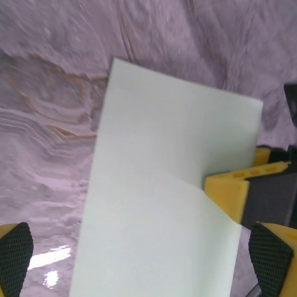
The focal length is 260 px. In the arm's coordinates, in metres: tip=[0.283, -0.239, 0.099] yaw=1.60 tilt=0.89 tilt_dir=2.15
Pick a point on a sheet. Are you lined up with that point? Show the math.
Sheet: pixel (166, 148)
Going straight down, the gripper lands at: (33, 196)
Gap right in the image ≈ 0.105 m
Gap up in the image ≈ 0.027 m
Image right, in the arm's axes = (cos(yaw), sin(yaw)) = (cos(1.60), sin(1.60)) = (-0.029, 1.000)
Image up, in the arm's axes = (-sin(yaw), cos(yaw)) = (-1.000, -0.029)
Move = gap right × image right + gap up × image up = 0.105 × (-0.029, 1.000) + 0.027 × (-1.000, -0.029) = (-0.030, 0.104) m
Goal = tip + move = (0.283, -0.239) + (-0.030, 0.104) = (0.253, -0.135) m
Distance to move = √((-0.030)² + 0.104²) = 0.108 m
Lined up (within 0.02 m)? 0.108 ≥ 0.02, so no
